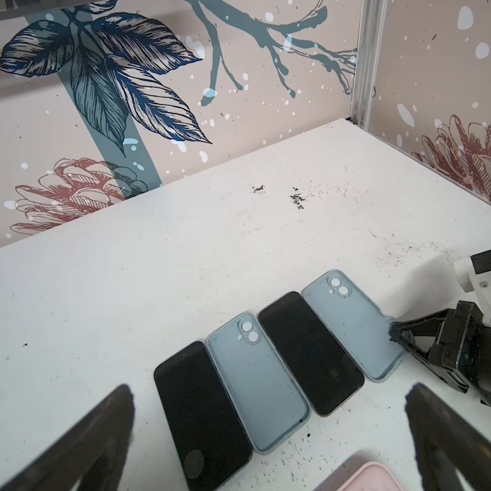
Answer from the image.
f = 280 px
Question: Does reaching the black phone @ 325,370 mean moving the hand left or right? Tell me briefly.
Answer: Confirmed: right.

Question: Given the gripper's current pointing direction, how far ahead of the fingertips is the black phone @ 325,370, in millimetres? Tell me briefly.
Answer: 177mm more.

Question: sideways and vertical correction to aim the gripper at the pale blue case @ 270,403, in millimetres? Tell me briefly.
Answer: You'd go 6mm right and 222mm down.

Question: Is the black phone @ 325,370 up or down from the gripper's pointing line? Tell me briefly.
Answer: Move down.

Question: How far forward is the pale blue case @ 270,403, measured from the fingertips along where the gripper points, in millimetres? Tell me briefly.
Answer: The pale blue case @ 270,403: 150mm.

